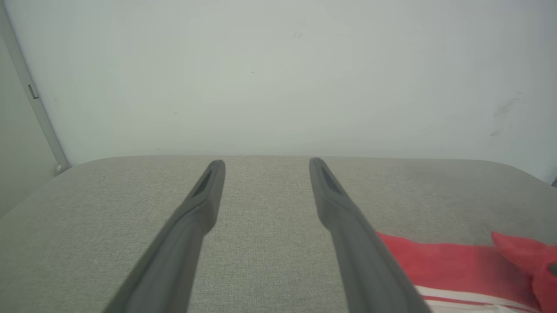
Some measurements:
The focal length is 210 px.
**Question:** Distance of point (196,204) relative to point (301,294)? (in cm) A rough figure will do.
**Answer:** ~20 cm.

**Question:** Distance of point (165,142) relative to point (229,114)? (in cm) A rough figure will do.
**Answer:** ~21 cm.

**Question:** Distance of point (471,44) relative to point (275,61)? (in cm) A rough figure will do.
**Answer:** ~55 cm.

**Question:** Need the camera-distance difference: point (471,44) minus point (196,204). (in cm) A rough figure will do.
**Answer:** ~49 cm.

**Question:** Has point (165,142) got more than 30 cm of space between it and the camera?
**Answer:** Yes.

